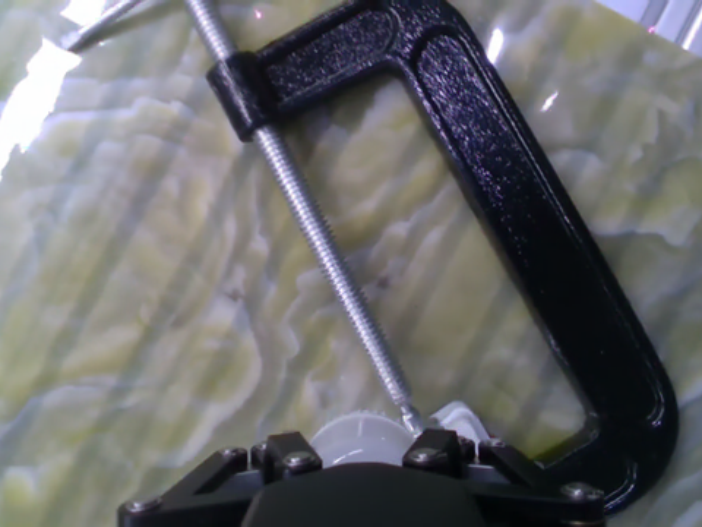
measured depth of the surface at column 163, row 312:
36 centimeters.
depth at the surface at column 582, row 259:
34 centimeters.
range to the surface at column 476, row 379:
35 centimeters.
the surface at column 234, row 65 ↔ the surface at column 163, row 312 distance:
14 centimeters.
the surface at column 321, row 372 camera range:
36 centimeters.
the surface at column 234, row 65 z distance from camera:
33 centimeters.
